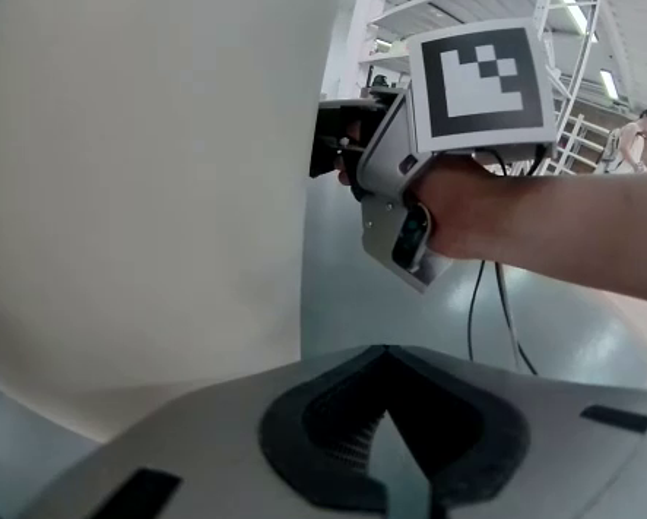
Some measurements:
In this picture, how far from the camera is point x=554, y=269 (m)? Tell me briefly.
The distance from the camera to point x=554, y=269 is 0.088 m.
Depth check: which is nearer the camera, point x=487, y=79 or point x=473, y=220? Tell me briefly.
Of the two, point x=487, y=79 and point x=473, y=220, the one nearest the camera is point x=487, y=79.
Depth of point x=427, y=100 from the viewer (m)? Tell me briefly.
The range from the camera to point x=427, y=100 is 0.081 m.
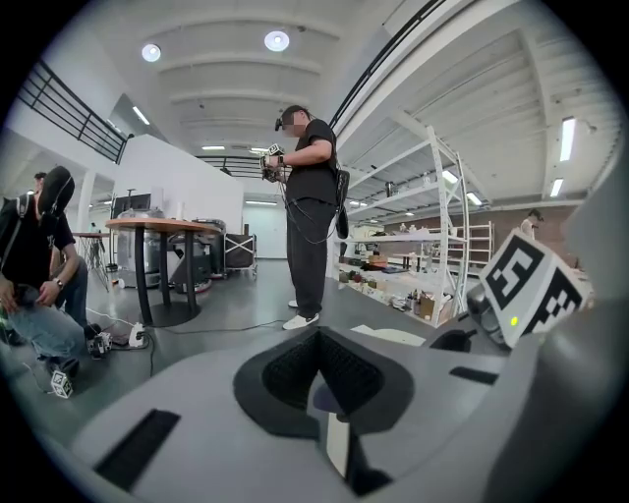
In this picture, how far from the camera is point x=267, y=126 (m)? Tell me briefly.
The distance from the camera to point x=267, y=126 is 4.751 m.
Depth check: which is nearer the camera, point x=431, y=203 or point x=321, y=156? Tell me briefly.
Of the two, point x=431, y=203 and point x=321, y=156, the one nearest the camera is point x=321, y=156.
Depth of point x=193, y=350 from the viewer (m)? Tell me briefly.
The range from the camera to point x=193, y=350 is 0.614 m.
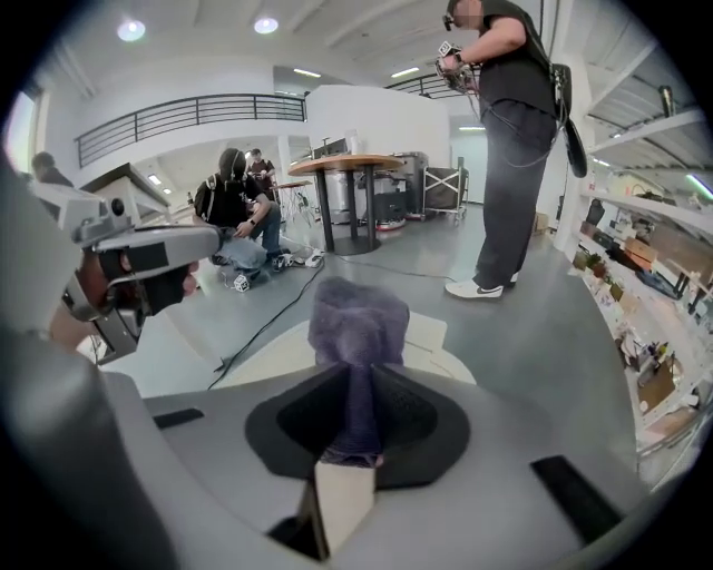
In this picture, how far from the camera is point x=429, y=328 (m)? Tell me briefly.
The distance from the camera to point x=429, y=328 is 0.176 m.
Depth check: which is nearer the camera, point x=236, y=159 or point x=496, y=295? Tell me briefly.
Of the two, point x=236, y=159 and point x=496, y=295, the one nearest the camera is point x=496, y=295.
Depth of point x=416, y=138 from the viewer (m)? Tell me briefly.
The range from the camera to point x=416, y=138 is 2.402 m.
